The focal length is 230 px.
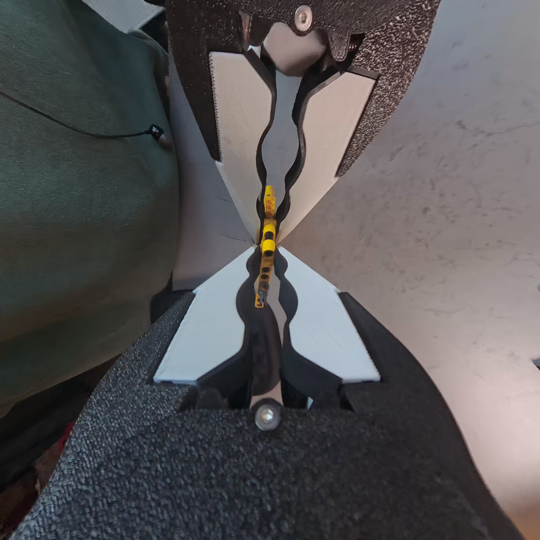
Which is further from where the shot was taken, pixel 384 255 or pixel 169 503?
pixel 384 255

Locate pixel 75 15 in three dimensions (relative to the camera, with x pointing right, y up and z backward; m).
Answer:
(-0.165, 0.216, -0.192)

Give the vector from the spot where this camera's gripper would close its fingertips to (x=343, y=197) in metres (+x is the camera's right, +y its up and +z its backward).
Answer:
(0.062, 0.047, -0.038)

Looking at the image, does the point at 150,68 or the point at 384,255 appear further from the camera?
the point at 150,68

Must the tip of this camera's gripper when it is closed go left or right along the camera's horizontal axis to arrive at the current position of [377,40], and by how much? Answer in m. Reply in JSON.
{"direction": "right", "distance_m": 0.038}

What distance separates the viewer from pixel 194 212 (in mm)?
259

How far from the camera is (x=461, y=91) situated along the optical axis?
0.483 ft

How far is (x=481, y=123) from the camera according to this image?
0.147 metres

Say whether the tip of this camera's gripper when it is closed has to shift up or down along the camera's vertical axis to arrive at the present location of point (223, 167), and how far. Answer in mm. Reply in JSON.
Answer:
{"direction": "up", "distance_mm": 38}

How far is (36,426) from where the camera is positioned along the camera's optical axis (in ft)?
3.953

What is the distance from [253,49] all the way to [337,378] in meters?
0.133

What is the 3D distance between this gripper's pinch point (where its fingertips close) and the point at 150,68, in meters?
0.223

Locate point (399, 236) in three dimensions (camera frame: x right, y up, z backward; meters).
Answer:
(0.102, 0.026, -0.179)

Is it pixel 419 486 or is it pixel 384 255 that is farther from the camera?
pixel 384 255

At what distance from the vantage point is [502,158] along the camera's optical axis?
0.146m

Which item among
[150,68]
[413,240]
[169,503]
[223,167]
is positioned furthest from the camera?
[150,68]

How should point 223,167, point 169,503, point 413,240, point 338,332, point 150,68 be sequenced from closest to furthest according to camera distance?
point 169,503, point 338,332, point 223,167, point 413,240, point 150,68

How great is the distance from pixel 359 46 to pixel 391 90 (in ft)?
0.067

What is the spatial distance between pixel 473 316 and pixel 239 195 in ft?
0.624

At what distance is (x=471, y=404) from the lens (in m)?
0.181

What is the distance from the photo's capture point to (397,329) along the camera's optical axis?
0.193 m

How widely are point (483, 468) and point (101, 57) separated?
480 millimetres

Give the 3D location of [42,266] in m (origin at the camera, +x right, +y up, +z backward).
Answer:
(-0.168, 0.003, -0.167)

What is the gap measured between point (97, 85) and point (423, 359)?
13.89 inches

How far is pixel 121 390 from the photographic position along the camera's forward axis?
60 mm

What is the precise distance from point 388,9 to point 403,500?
0.129m

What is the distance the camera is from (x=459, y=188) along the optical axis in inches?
6.22
